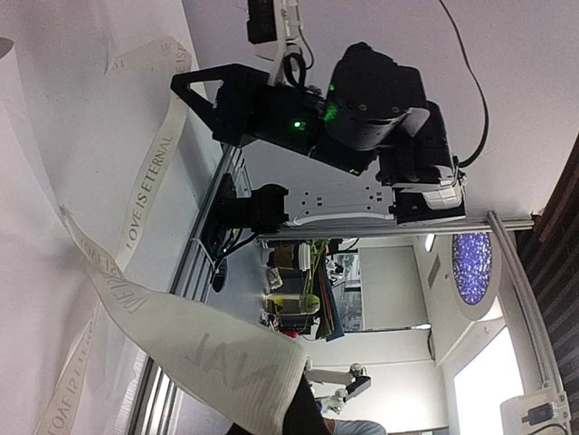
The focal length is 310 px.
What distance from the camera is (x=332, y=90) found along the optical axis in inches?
7.15

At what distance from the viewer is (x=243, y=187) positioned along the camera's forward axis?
78.0 cm

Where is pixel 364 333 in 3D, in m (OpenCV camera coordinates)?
(1.340, 1.968, 4.638)

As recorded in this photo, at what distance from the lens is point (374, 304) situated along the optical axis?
4.768 meters

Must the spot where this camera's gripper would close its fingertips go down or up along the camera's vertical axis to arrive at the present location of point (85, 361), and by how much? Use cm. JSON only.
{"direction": "down", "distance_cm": 10.0}

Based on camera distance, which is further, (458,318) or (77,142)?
(458,318)

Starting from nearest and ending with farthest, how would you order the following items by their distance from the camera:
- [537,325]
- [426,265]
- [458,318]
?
[537,325], [458,318], [426,265]

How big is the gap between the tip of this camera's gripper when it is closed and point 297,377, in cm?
1.8

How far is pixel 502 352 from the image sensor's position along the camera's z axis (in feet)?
7.630

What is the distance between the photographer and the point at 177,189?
48.1 cm

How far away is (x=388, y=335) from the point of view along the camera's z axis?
14.661 ft

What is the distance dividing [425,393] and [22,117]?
16.017ft

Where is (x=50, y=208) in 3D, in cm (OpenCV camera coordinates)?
(-21.1, -0.3, 22.6)

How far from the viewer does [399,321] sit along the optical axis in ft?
14.765

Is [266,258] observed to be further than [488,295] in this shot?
No

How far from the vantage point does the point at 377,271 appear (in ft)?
16.494

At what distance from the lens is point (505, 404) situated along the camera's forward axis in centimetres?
42.6

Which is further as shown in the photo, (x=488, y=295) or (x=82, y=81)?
(x=488, y=295)

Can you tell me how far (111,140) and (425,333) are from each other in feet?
16.735

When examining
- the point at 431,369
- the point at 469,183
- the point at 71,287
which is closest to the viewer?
the point at 71,287

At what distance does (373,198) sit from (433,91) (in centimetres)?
29.4

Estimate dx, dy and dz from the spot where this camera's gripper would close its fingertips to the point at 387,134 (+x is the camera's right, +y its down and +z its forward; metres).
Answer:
(0.073, -0.106, 0.108)

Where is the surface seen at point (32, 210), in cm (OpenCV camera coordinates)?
(-21.3, -0.1, 20.4)

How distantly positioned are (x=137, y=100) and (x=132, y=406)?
1.299ft

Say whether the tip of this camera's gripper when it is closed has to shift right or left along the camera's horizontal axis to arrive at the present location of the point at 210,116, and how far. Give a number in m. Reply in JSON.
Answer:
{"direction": "left", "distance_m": 0.065}

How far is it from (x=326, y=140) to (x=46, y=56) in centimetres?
27.5

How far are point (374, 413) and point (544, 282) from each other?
2973 mm
